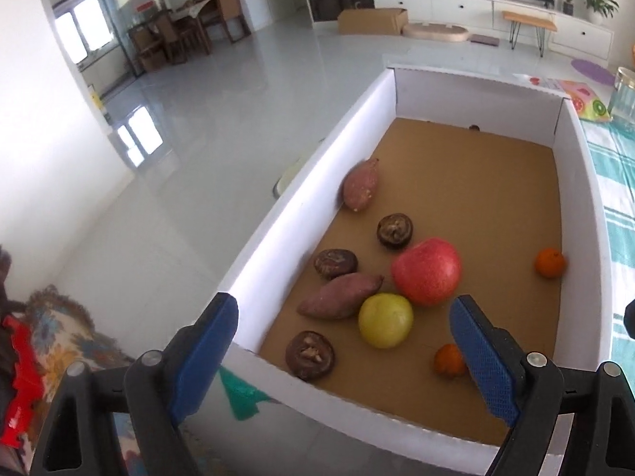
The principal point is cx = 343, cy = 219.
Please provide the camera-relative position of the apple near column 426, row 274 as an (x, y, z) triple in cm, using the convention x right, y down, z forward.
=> 7.5, 5.2, 25.2
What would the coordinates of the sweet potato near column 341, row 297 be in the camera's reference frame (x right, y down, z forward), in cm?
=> 0.0, 7.7, 27.3
